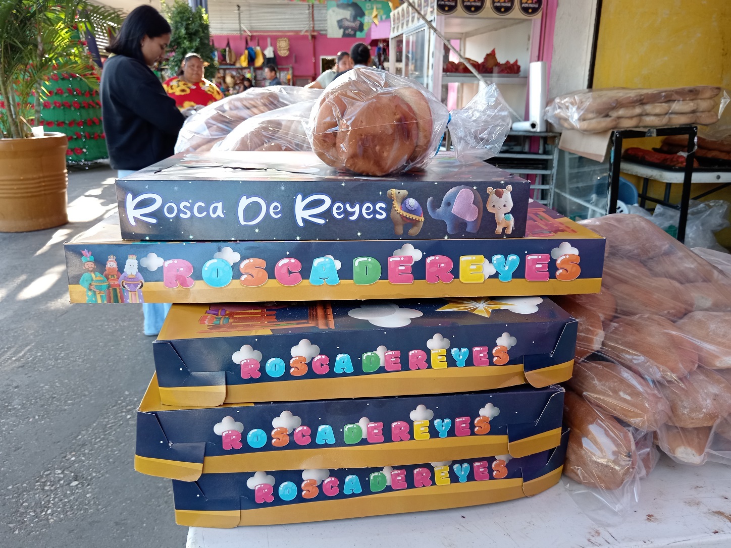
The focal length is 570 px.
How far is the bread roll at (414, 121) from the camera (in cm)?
78.8
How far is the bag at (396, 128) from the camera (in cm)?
78.8
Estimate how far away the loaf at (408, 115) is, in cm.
78.8
